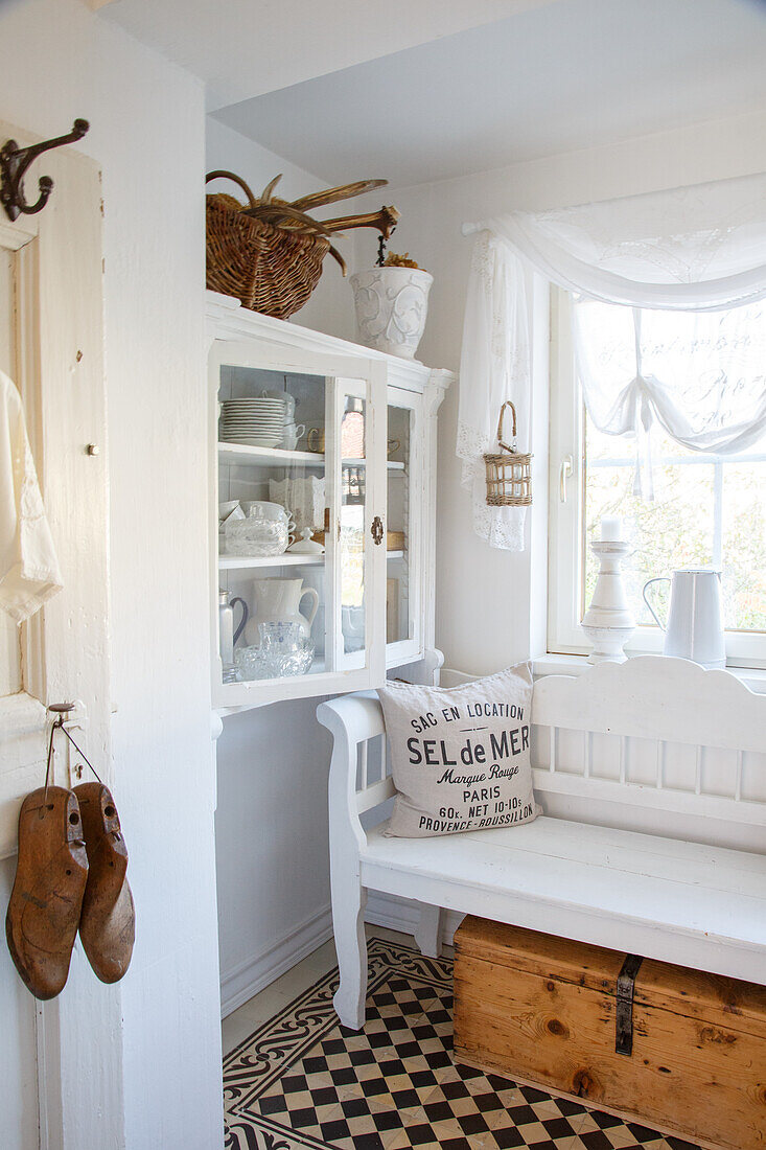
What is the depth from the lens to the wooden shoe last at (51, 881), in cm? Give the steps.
Edges: (60, 787), (33, 996)
Physical span across the line of sight ≈ 30.8 cm
Span in pixels = sqrt((60 - 33)^2 + (996 - 787)^2) = 211 px
Focal length ≈ 850 px
Distance from the camera = focal length * physical span / span in pixels = 850 * 30.8 / 211 = 124.1 cm
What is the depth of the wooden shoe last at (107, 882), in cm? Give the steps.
Edges: (102, 784), (109, 983)
Physical span across the line of sight ≈ 30.7 cm
Span in pixels = sqrt((109 - 102)^2 + (983 - 784)^2) = 199 px
Distance from the camera = focal length * physical span / span in pixels = 850 * 30.7 / 199 = 131.1 cm
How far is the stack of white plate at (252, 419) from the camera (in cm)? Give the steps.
Edges: (219, 423), (284, 423)
Physical span across the line of sight ≈ 14.3 cm
Span in pixels = 284 - 219 = 65 px
Distance from the camera = focal length * physical span / span in pixels = 850 * 14.3 / 65 = 187.0 cm
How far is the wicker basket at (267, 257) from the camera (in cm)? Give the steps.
Edges: (205, 218), (322, 274)
Physical span across the line of sight ≈ 27.8 cm
Span in pixels = sqrt((322 - 205)^2 + (274 - 218)^2) = 130 px
Distance from the camera = focal length * physical span / span in pixels = 850 * 27.8 / 130 = 181.8 cm
